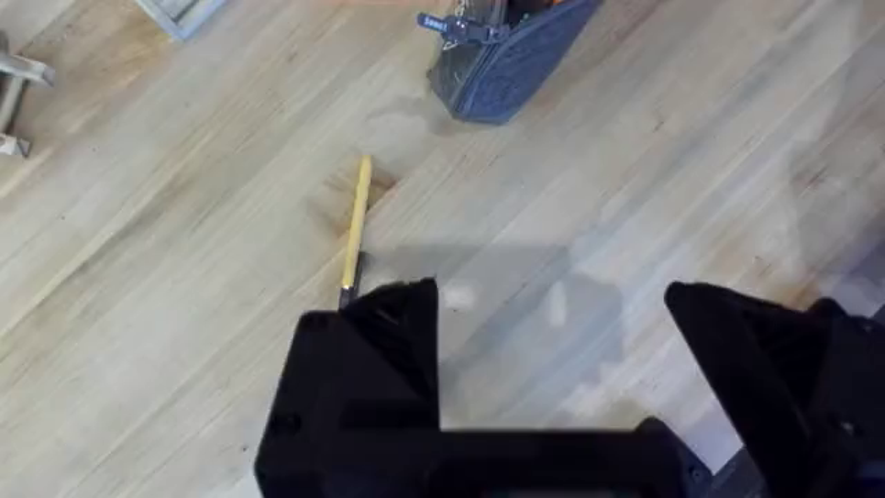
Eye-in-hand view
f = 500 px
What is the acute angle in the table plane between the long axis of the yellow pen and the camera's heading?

11 degrees.

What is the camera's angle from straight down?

4 degrees.

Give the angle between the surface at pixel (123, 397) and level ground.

0 degrees.

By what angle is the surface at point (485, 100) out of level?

71 degrees.

